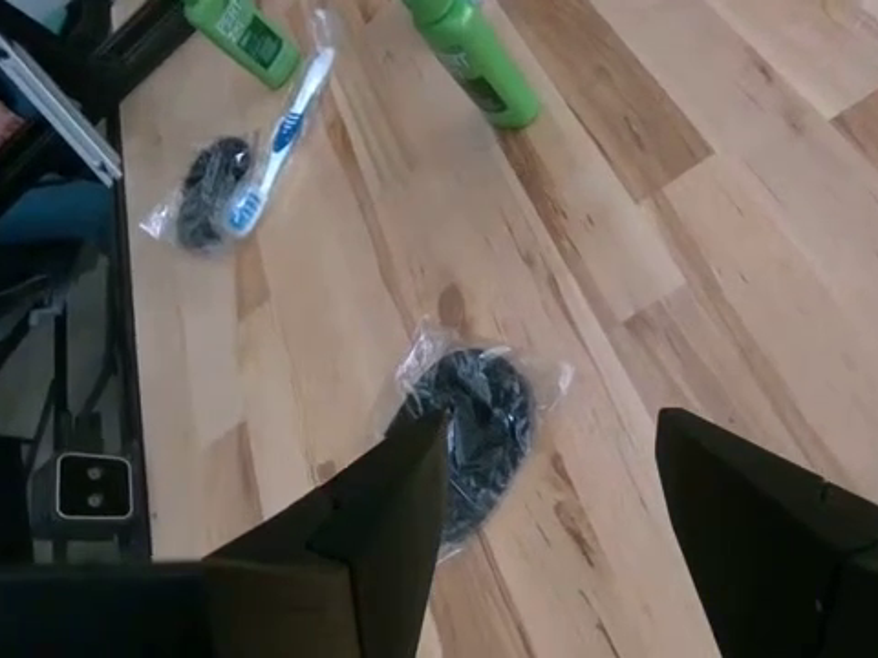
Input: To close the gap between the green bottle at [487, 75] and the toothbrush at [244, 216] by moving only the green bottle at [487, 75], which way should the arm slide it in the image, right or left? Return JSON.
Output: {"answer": "left"}
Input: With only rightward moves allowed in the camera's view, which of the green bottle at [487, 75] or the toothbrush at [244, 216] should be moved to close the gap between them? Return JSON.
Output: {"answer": "the toothbrush"}
